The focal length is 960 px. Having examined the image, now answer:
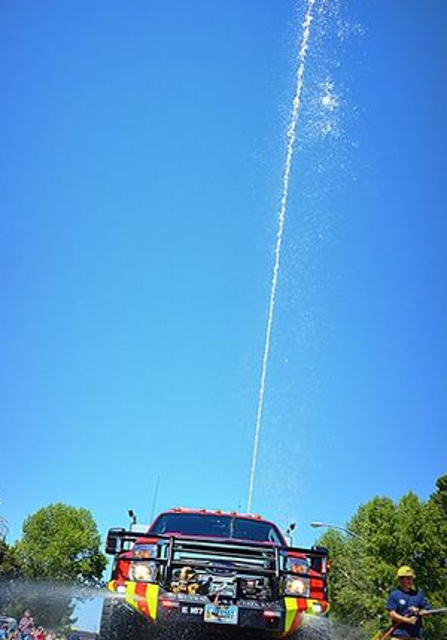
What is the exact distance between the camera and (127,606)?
9.99 metres

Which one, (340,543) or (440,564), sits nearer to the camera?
(440,564)

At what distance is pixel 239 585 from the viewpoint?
1002cm

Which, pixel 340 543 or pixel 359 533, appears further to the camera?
pixel 340 543

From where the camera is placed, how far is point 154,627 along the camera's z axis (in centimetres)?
1008

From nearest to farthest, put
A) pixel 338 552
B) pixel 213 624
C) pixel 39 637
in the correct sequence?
pixel 213 624
pixel 39 637
pixel 338 552

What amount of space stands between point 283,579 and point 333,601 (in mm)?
50780

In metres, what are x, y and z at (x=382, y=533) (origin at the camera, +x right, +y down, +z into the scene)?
(9.20, 12.36, 56.22)

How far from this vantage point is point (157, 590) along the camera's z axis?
9.92 m

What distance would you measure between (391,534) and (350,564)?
3.60 m

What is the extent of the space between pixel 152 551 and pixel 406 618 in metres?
3.11

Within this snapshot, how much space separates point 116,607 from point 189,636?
82cm

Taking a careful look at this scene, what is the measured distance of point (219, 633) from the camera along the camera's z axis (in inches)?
393

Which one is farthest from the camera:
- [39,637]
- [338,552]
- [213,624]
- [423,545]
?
[338,552]

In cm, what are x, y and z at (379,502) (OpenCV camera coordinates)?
(978, 1142, 6083)

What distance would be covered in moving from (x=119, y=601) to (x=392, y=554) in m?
47.9

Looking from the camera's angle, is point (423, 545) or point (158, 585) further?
point (423, 545)

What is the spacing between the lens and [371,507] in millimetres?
59567

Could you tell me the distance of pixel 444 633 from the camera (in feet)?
175

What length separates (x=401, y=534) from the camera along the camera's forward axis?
5540cm

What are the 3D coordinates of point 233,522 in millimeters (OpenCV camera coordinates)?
(119, 2544, 12105)

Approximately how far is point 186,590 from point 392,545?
47.5m

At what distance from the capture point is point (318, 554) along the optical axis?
10.5 meters
